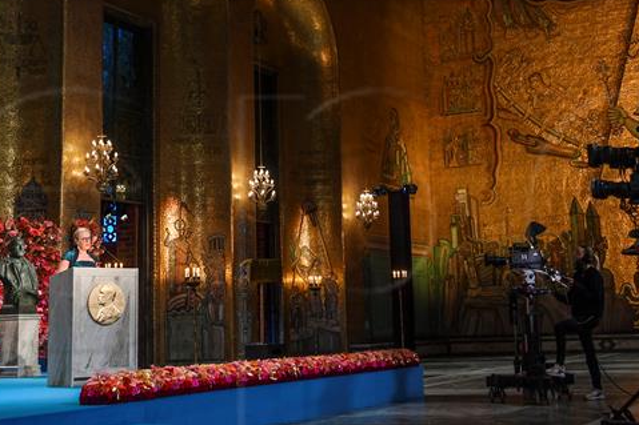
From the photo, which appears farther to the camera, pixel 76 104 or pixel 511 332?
pixel 511 332

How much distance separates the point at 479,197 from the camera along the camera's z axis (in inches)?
937

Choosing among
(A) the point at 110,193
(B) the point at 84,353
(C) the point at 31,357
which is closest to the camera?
(B) the point at 84,353

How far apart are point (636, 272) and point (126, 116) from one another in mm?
11686

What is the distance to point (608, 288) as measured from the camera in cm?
2206

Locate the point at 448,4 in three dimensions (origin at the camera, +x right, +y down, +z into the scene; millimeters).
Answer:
(3251, -5230, 24734)

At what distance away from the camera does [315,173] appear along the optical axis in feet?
69.0

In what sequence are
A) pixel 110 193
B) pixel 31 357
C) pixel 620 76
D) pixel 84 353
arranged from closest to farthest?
pixel 84 353 → pixel 31 357 → pixel 110 193 → pixel 620 76

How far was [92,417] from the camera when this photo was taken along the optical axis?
748 centimetres

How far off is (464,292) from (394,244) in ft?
21.1

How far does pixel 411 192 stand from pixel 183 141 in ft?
13.6

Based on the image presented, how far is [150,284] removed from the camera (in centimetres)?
1710

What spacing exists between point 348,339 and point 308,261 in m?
1.77

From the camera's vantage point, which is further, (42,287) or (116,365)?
(42,287)

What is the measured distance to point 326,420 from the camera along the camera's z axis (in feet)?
32.7

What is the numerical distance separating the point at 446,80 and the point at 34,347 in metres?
15.0

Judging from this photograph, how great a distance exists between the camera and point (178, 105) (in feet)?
58.1

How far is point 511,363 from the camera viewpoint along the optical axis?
20.5 m

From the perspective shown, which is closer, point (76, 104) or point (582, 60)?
point (76, 104)

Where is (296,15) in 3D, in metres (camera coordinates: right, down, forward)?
(-0.48, -4.19, 21.01)

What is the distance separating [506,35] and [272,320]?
9.08 metres

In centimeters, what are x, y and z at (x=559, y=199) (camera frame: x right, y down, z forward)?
(553, -30, 2276)

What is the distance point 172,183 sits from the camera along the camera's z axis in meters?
17.5
